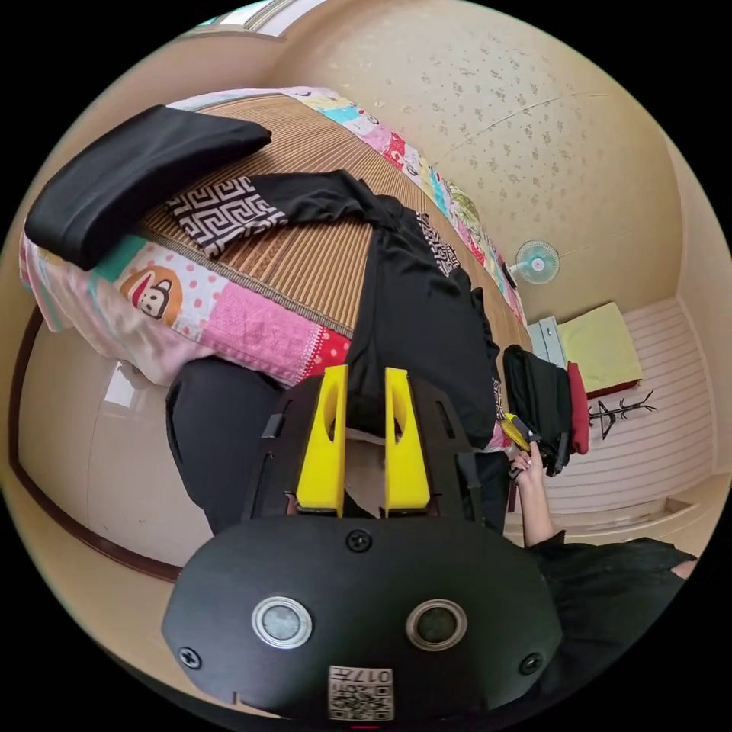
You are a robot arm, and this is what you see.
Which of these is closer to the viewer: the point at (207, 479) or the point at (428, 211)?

the point at (207, 479)

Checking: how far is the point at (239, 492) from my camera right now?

19.6 cm

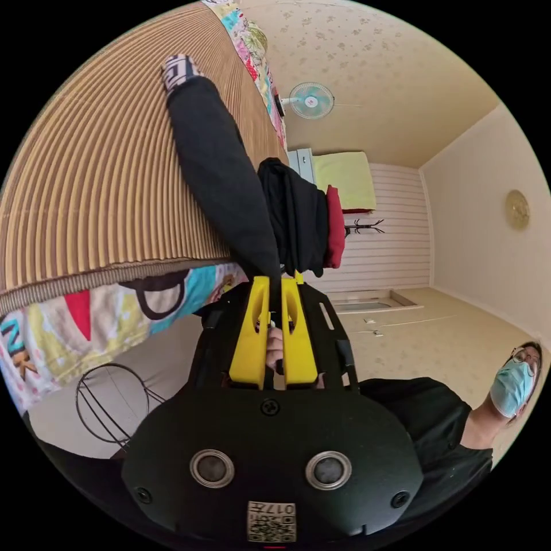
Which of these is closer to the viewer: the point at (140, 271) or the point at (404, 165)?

the point at (140, 271)

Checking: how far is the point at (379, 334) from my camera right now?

129.1 cm

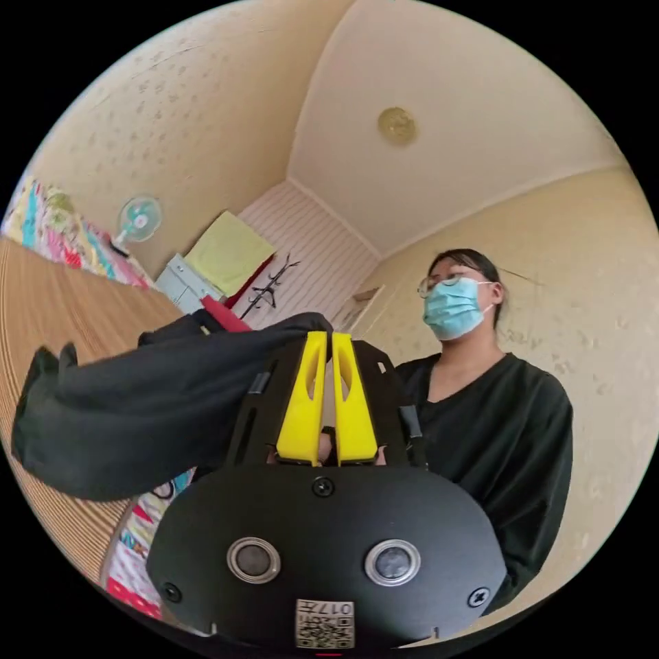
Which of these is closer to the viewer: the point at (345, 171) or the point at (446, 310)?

the point at (446, 310)

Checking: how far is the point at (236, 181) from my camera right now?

180.4 cm

